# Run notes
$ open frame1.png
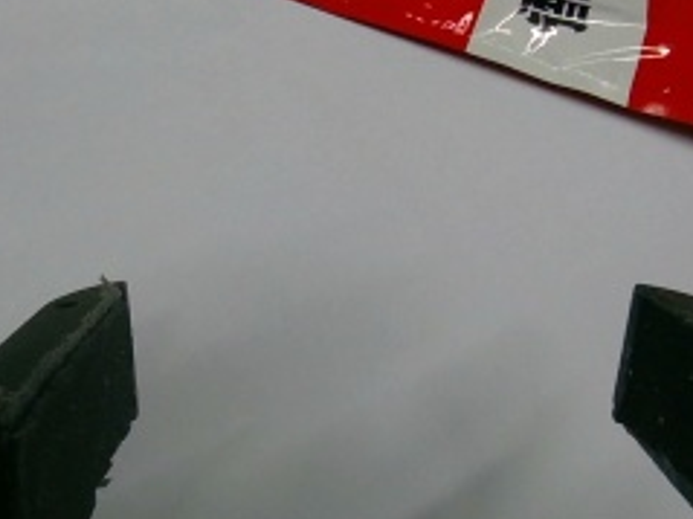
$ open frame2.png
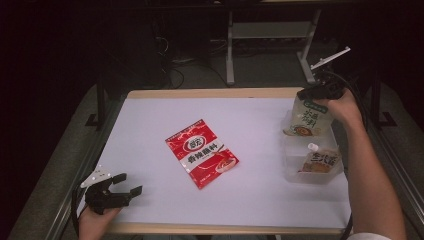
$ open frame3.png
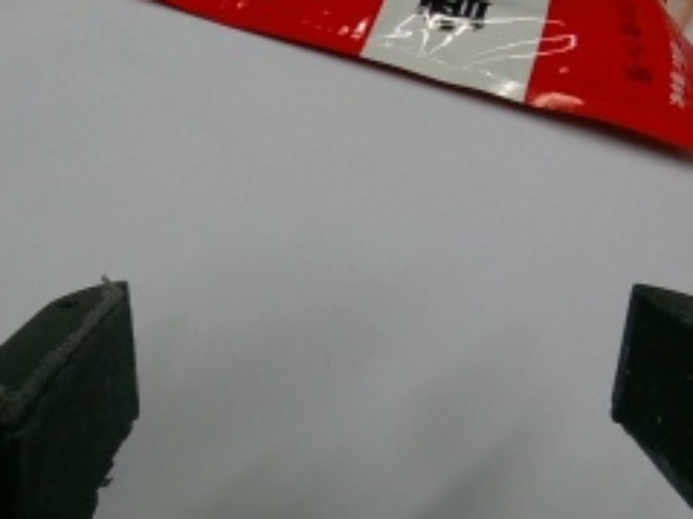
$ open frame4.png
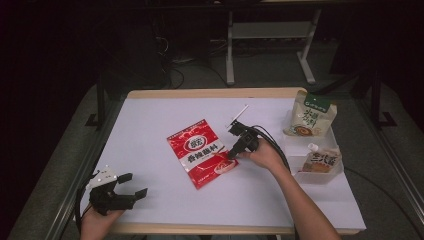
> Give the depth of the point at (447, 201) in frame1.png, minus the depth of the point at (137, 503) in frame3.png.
59 millimetres.
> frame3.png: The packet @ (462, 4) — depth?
243 millimetres.
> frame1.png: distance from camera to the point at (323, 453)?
127 millimetres.
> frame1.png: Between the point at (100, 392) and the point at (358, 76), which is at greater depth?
The point at (358, 76).
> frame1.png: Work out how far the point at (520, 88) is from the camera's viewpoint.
225 millimetres.
